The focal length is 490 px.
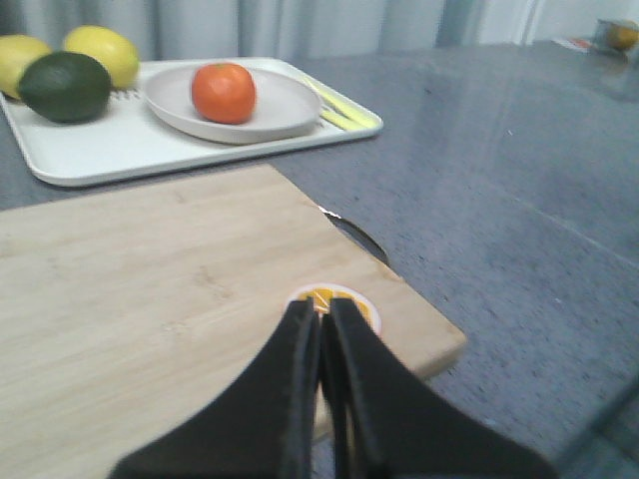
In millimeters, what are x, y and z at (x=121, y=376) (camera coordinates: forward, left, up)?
(243, 98, -79)

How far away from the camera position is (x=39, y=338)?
0.255 m

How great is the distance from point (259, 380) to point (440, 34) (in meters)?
1.101

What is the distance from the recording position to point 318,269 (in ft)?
1.094

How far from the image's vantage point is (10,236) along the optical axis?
0.319 meters

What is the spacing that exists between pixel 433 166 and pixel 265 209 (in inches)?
9.14

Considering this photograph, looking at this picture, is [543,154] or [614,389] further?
[543,154]

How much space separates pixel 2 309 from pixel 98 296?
1.86 inches

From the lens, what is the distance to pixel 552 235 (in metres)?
0.447

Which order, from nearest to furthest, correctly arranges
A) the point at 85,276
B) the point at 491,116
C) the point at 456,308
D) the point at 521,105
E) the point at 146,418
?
the point at 146,418 → the point at 85,276 → the point at 456,308 → the point at 491,116 → the point at 521,105

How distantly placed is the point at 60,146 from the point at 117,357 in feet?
0.921

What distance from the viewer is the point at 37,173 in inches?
15.53

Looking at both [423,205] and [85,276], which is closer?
[85,276]

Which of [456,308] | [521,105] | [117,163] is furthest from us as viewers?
[521,105]

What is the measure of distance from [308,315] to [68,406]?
174 millimetres

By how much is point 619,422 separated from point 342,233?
0.716 ft

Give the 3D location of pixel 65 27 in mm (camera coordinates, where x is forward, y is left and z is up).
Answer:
(629, 325, 242)

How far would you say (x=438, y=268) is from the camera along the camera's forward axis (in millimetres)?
380

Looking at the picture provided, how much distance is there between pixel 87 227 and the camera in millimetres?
339

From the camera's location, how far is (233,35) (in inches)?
28.87

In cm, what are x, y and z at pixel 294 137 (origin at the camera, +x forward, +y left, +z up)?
(53.4, 2.9, 8.8)

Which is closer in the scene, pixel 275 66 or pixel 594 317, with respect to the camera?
pixel 594 317

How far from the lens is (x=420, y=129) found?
2.070 feet
